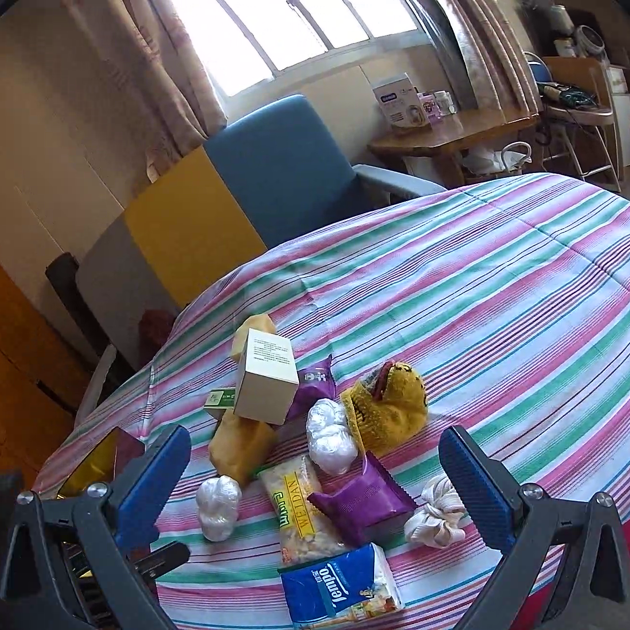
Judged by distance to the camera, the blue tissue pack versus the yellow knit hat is closer.
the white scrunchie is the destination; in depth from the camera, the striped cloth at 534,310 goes closer
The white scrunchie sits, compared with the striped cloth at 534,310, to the left in the photo.
